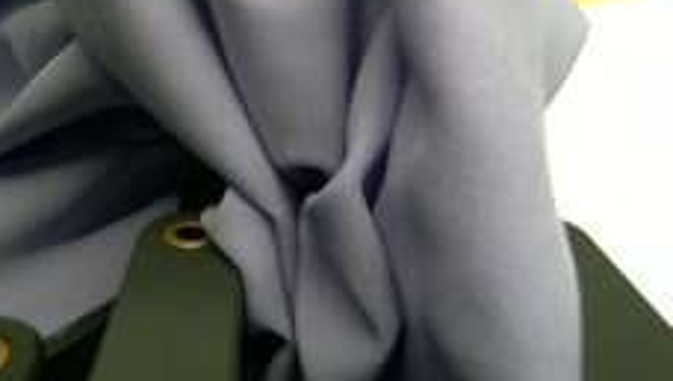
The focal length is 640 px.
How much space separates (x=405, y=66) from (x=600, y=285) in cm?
3.5

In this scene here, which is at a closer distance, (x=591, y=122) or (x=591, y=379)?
(x=591, y=379)

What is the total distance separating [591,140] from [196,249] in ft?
1.179

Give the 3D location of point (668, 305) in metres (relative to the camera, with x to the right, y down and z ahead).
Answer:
(0.159, 0.055, 0.337)

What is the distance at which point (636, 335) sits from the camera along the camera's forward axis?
0.231ft

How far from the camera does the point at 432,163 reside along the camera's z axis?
6.2 cm

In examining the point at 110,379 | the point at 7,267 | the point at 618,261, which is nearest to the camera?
the point at 110,379

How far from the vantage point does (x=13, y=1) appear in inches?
3.80

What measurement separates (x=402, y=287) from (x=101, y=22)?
0.049 meters

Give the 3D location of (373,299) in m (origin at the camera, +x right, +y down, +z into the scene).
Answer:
(0.004, 0.011, 0.070)

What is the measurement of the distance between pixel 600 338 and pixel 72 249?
0.243 ft

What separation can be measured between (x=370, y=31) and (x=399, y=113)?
1.2cm

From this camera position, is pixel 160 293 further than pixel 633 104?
No

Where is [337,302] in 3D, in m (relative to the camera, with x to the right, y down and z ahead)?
(0.000, 0.012, 0.074)

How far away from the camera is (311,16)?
0.072 metres

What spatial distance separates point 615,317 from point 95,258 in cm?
7.2

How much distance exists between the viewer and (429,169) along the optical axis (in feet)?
0.204

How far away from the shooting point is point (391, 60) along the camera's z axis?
0.068 meters

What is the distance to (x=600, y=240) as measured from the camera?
1.147 feet

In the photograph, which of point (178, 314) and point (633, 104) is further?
point (633, 104)

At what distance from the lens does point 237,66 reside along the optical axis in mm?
75

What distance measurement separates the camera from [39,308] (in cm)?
9.5

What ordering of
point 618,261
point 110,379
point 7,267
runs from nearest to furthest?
point 110,379
point 7,267
point 618,261
